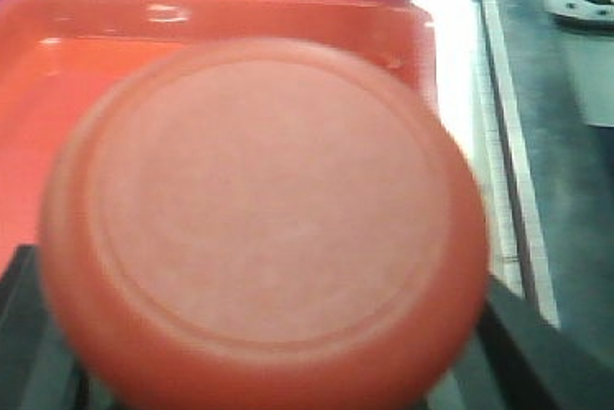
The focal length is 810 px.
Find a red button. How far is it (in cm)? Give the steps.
Location: (265, 231)
Edges: (41, 242), (484, 242)
Apparent size = 484 - 41 = 443 px
Actual size: about 4.3 cm
Distance = focal length * actual size / apparent size = 810 * 4.3 / 443 = 7.9 cm
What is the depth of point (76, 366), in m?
0.087
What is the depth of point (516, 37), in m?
0.448
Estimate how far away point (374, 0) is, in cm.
46.8
